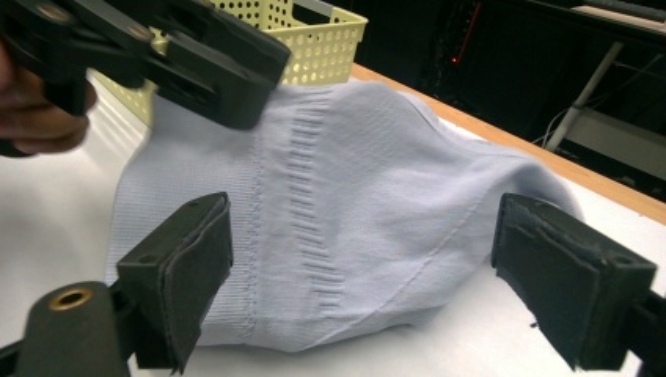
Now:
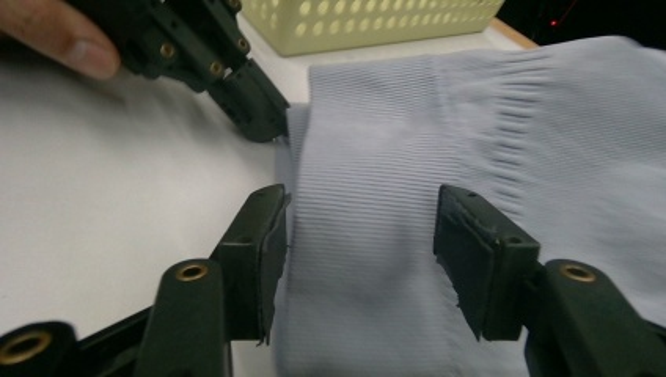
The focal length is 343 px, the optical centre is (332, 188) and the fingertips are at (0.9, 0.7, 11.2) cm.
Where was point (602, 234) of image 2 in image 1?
[377, 218]
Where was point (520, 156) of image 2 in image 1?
[311, 162]
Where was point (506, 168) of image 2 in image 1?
[300, 171]
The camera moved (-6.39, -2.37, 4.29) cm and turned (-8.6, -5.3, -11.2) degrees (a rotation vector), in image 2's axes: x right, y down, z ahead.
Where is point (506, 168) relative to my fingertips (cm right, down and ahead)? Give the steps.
Same point in image 1: (300, 171)
Lens distortion: small
With the camera's turn undone = (300, 171) rotated by (8.6, 5.3, 11.2) degrees = (340, 116)
Parallax in x = 340 - 506 = -166 px
Pixels from centre = 340 - 332 = 8 px
Depth = (focal length * move right - pixels from centre * move ahead) / parallax = (343 * (-6.39) - 8 * 4.29) / (-166) = (-2191.77 - 34.32) / (-166) = -2226.09 / (-166) = 13.4 cm
Right of the camera = (x - centre x) * depth / focal length = (506 - 332) * 13.4 / 343 = 6.8 cm
Down from the camera = (y - centre y) * depth / focal length = (168 - 188) * 13.4 / 343 = -0.8 cm
Offset = (right, down, depth) - fingertips = (6.8, -0.8, 13.4) - (0.9, 0.7, 11.2) = (5.9, -1.5, 2.2) cm
Between the fingers? no
